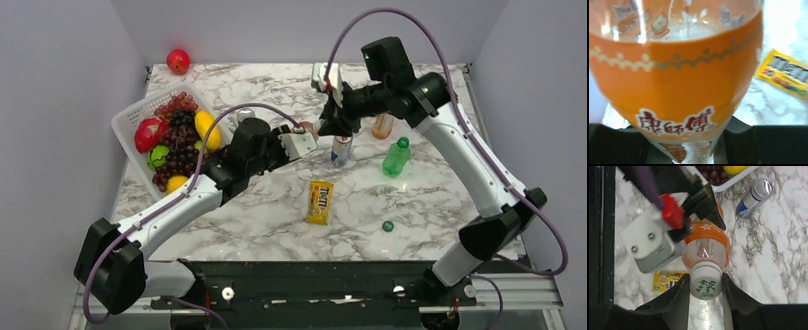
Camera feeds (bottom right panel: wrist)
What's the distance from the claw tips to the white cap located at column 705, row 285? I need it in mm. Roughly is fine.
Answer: about 13 mm
